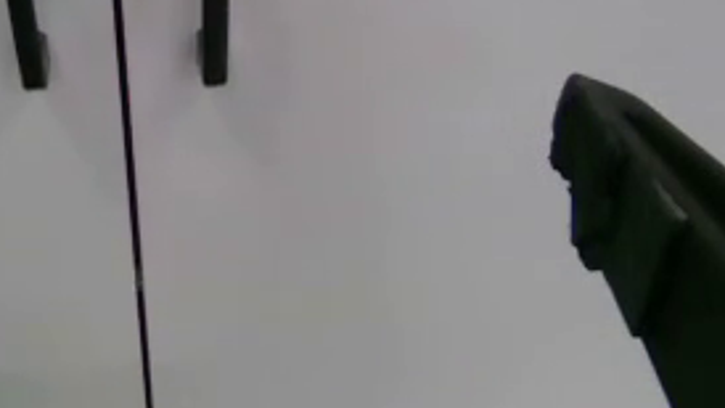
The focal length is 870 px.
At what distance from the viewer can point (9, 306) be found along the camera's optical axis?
0.454 metres

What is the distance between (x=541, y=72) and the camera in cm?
41.6

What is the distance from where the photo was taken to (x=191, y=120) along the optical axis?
0.388 metres

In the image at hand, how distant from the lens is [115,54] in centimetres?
35.1

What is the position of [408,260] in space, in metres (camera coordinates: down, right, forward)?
(0.030, 0.022, 0.495)

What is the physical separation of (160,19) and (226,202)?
0.115 meters

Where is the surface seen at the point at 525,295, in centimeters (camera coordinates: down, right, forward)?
(5.1, 8.9, 53.8)

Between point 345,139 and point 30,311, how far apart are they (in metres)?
0.201

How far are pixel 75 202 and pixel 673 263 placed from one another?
34.8 cm

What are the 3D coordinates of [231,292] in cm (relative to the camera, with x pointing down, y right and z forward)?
(4.9, -7.4, 48.3)

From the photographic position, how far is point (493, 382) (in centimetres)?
60.3

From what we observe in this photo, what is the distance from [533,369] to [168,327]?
0.789ft

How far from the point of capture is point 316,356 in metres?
0.544

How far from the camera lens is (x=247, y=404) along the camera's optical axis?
0.569 m

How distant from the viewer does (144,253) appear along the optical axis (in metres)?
0.445

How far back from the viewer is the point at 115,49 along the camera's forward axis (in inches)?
13.73

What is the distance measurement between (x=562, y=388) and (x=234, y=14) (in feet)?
1.247

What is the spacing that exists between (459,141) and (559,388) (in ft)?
0.828
